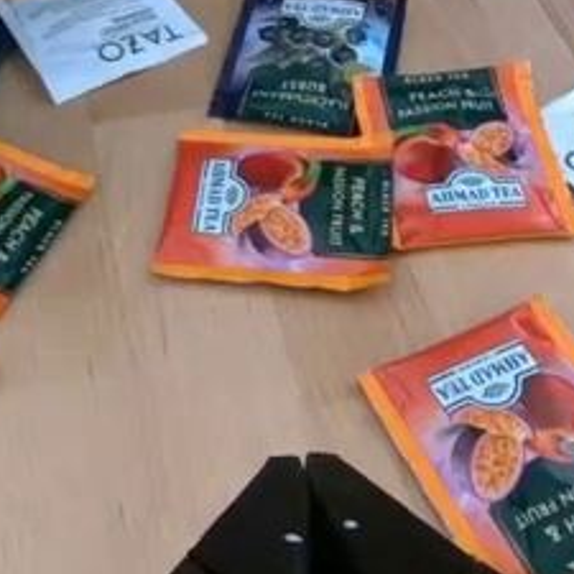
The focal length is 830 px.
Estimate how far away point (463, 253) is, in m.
0.27
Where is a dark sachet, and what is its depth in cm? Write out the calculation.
Position in the image: (320, 34)
Edges: (230, 44), (394, 69)
Size in pixels = √((394 − 230)² + (69 − 44)²) = 166 px
Physical size ≈ 6.4 cm
Depth = focal length × physical size ÷ size in pixels = 830 × 6.4 ÷ 166 = 32.0 cm
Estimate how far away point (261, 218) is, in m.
0.27
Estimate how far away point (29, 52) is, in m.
0.32
